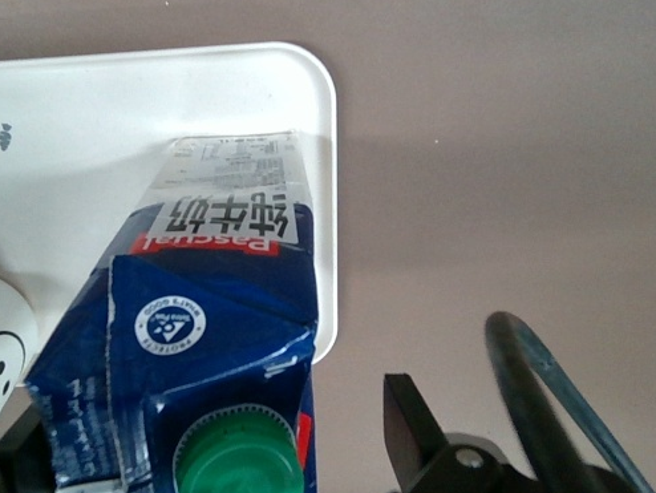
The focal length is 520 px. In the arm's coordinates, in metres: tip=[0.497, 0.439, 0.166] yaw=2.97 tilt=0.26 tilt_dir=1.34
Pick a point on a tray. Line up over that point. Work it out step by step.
Tray: pixel (7, 164)
Going straight down, the gripper lands at: (249, 192)
Offset right in the image ≈ -0.146 m
Offset up in the image ≈ 0.021 m
Image right, in the arm's axes = (cos(yaw), sin(yaw)) = (cos(2.97), sin(2.97)) = (-0.985, 0.171)
Image up, in the arm's axes = (-sin(yaw), cos(yaw)) = (-0.171, -0.985)
Move = offset right × image right + offset up × image up = -0.146 × (-0.985, 0.171) + 0.021 × (-0.171, -0.985) = (0.140, -0.046) m
Target = tip + move = (0.497, 0.439) + (0.140, -0.046) = (0.637, 0.393) m
Distance to move = √(0.140² + (-0.046)²) = 0.147 m
Lined up before moving (within 0.02 m)? 0.147 ≥ 0.02, so no
